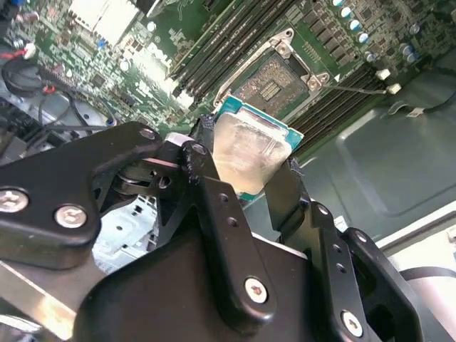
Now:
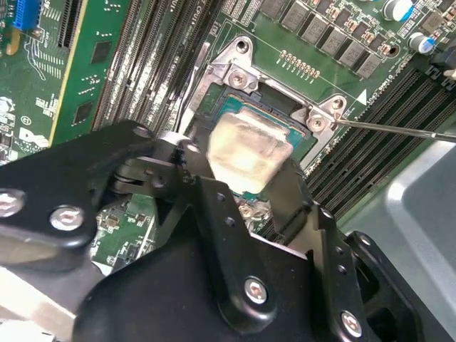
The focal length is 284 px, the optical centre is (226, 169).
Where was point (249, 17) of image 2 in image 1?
[296, 20]
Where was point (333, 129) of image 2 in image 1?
[319, 90]
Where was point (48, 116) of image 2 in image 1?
[171, 41]
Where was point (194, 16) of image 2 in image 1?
[270, 13]
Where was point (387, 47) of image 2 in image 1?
[354, 54]
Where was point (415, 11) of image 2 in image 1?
[369, 41]
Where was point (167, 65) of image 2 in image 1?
[248, 32]
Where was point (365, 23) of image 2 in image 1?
[347, 40]
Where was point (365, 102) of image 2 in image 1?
[337, 81]
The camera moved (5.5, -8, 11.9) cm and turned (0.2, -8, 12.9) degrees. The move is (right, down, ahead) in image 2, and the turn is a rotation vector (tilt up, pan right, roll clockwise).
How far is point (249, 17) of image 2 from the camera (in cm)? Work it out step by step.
Same point in image 1: (296, 20)
Lens distortion: small
Without the rotation = (296, 20) rotated by (-0.2, 8, -12.9) degrees = (302, -1)
Shift in x = 302 − 249 = 53 px
Pixels from centre = 302 − 226 = 76 px
Depth = (focal length × move right − pixels from centre × move ahead) / shift = (284 × 5.5 − 76 × 11.9) / 53 = (1562 − 904.4) / 53 = 657.6 / 53 = 12.4 cm
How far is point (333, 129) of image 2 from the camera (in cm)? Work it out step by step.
Same point in image 1: (319, 90)
Lens distortion: small
Without the rotation = (319, 90) rotated by (-0.2, 8, -12.9) degrees = (343, 63)
Shift in y = 63 − 129 = -66 px
Pixels from centre = 63 − 169 = -106 px
Depth = (focal length × move down − pixels from centre × move ahead) / shift = (284 × (-8) − (-106) × 11.9) / (-66) = (-2272 − (-1261.4)) / (-66) = -1010.6 / (-66) = 15.3 cm
